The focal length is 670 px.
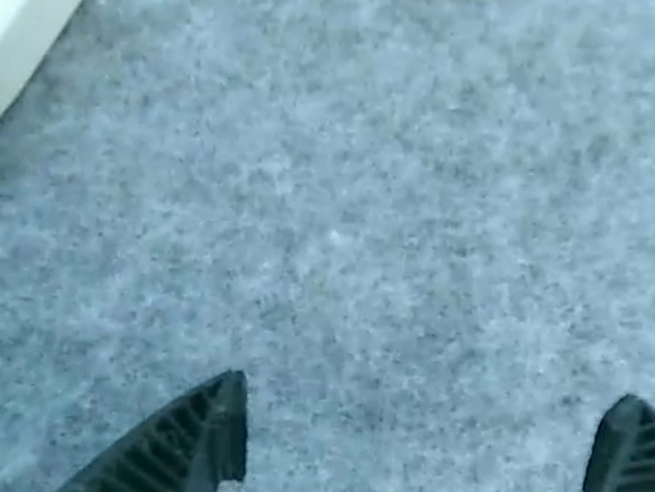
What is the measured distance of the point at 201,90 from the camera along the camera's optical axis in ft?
0.476

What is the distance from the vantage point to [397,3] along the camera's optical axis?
0.491 feet

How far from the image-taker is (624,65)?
0.490ft

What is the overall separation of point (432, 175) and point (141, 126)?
63mm

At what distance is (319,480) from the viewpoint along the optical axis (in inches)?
5.39

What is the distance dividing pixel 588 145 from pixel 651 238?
2.3 cm

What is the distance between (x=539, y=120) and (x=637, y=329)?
0.048m

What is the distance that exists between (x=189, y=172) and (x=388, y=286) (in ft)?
0.158

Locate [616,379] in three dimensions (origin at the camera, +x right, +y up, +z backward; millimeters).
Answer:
(60, -28, -142)

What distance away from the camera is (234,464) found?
0.112m

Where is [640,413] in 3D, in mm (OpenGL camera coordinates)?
(49, -26, -108)

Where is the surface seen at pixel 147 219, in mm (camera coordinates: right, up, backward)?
(-38, 6, -141)

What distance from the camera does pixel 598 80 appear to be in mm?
149

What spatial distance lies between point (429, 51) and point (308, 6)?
2.8cm

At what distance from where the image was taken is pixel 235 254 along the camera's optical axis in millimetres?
140

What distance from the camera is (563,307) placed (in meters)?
0.143

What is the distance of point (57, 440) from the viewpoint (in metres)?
0.135

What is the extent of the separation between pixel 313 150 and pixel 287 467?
6.6 centimetres
